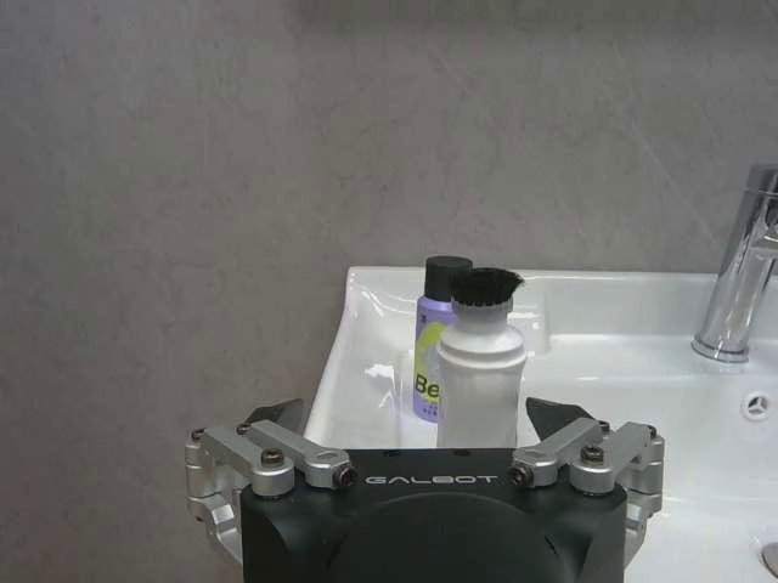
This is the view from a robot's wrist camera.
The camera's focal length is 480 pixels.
[request] will need to grip the black cap @ (x=484, y=286), how wide is it
Give it in m. Answer in a sentence.
[reply] Measured across, the black cap @ (x=484, y=286) comes to 0.028 meters.
[request] For this image, determine the depth of the bottle @ (x=481, y=352). Give it in m. Answer in a sentence.
[reply] The picture puts the bottle @ (x=481, y=352) at a depth of 0.204 meters.
[request] Guess how far the black cap @ (x=484, y=286) is from the lens. Give it in m. Answer in a sentence.
[reply] Measured from the camera, the black cap @ (x=484, y=286) is 0.207 meters away.
[request] Compute the norm of the vector from the black cap @ (x=484, y=286) to the bottle @ (x=481, y=352). Give it in m. Answer in a sentence.
[reply] The segment joining the black cap @ (x=484, y=286) and the bottle @ (x=481, y=352) has a length of 0.029 meters.
